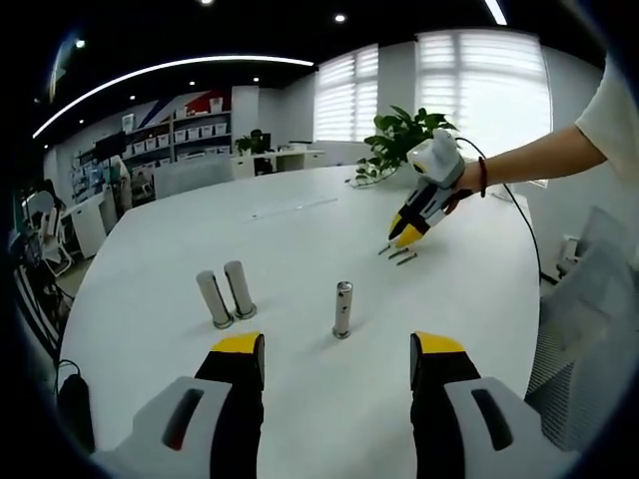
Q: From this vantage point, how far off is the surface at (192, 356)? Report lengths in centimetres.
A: 15.4
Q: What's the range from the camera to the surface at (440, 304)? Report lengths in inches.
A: 9.3
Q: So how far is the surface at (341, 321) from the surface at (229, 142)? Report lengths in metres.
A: 5.266
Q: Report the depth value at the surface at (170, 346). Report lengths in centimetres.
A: 15.6
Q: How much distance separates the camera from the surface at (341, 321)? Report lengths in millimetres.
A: 188
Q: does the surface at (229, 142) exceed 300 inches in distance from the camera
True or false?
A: False.
